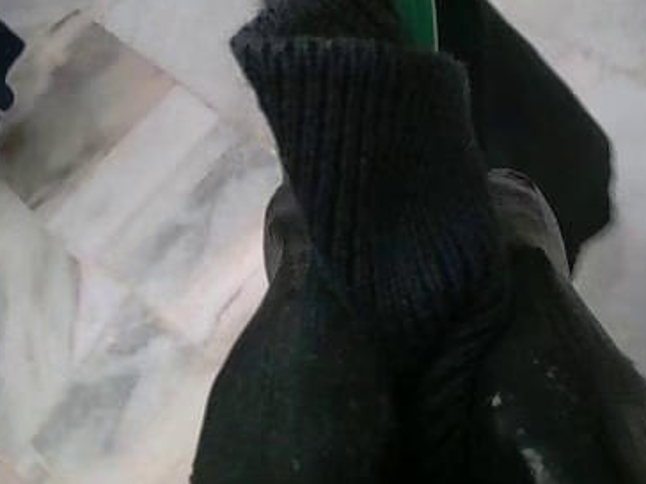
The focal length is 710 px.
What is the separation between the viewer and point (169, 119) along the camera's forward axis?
1.01 metres

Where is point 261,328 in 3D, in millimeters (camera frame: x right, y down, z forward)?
(-5, 8, 64)

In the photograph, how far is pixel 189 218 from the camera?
96.9cm

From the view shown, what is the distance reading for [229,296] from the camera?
923 millimetres

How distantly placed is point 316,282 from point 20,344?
42.16 inches

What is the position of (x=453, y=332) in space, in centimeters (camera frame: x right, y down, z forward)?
(1.1, 0.8, 6.1)

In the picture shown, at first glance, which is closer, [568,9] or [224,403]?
[224,403]

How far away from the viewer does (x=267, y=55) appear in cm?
5.8

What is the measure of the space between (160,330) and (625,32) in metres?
0.68

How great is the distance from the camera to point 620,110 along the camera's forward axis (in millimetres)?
769

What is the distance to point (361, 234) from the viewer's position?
61 millimetres

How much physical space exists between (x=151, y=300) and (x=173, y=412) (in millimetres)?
147

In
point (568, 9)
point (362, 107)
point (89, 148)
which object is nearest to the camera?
point (362, 107)

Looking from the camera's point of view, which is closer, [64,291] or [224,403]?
[224,403]

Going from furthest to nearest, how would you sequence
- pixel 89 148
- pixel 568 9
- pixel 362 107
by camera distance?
pixel 89 148, pixel 568 9, pixel 362 107

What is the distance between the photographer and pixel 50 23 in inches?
45.62

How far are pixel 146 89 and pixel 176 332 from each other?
1.184 ft

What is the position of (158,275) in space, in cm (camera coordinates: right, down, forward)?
(-21.8, 4.4, 97.0)

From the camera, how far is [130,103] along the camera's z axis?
1.05 m

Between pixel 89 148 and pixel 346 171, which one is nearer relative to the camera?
pixel 346 171

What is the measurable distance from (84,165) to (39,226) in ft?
0.36

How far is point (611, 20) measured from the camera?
0.80m
